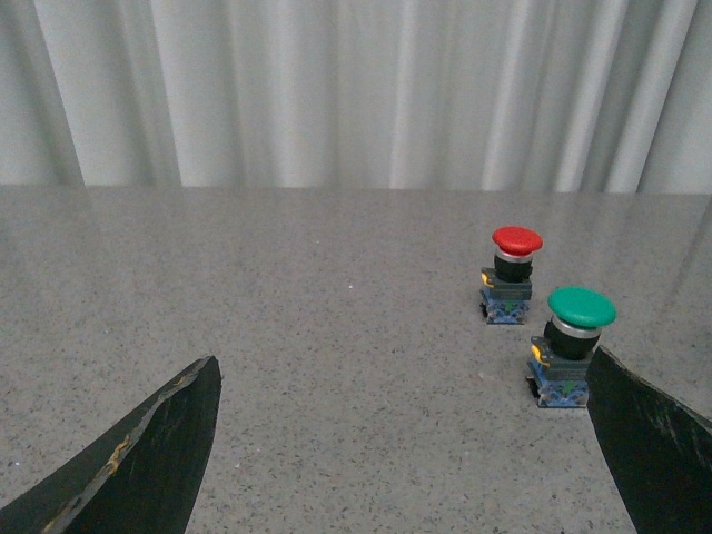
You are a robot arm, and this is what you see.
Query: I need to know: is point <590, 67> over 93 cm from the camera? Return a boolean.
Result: False
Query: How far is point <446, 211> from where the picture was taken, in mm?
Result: 602 mm
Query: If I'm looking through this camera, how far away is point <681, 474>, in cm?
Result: 7.4 cm
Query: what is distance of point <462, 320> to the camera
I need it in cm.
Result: 37.9 cm
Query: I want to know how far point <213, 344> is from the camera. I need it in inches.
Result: 13.7 in
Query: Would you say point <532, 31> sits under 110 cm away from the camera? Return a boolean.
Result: True
